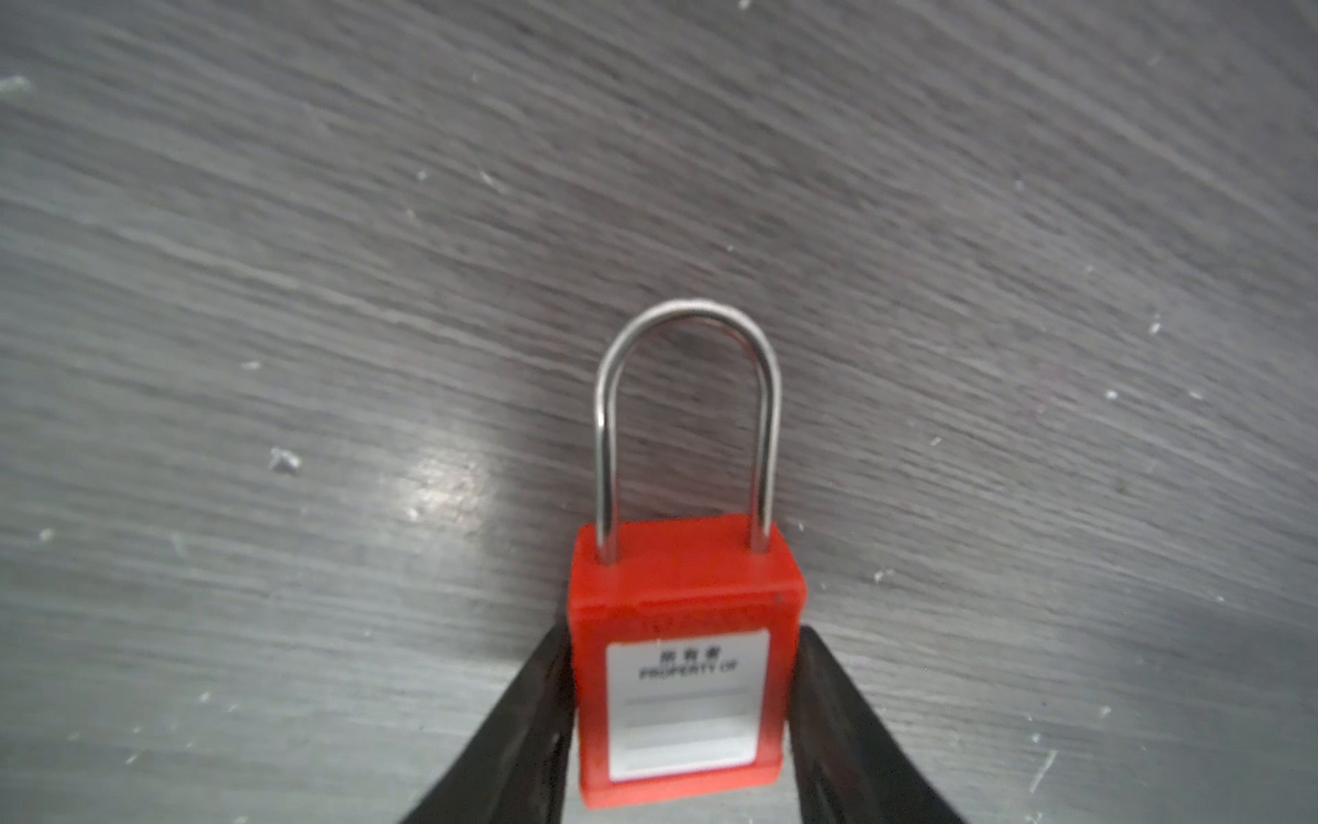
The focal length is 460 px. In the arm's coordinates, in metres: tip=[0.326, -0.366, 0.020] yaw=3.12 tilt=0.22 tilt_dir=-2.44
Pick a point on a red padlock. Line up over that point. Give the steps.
Red padlock: pixel (688, 593)
Spot straight below the gripper: (672, 660)
Gap right in the image ≈ 0.001 m
Gap up in the image ≈ 0.026 m
Image right, in the arm's axes = (cos(yaw), sin(yaw)) = (cos(3.12), sin(3.12)) = (-1.000, 0.022)
Image up, in the arm's axes = (-sin(yaw), cos(yaw)) = (-0.022, -1.000)
Move = gap right × image right + gap up × image up = 0.001 × (-1.000, 0.022) + 0.026 × (-0.022, -1.000) = (-0.002, -0.026) m
New position = tip + move = (0.326, -0.366) + (-0.002, -0.026) = (0.324, -0.392) m
Length of the move = √((-0.002)² + (-0.026)²) = 0.026 m
Lined up before the move (within 0.02 m)? 0.026 ≥ 0.02, so no
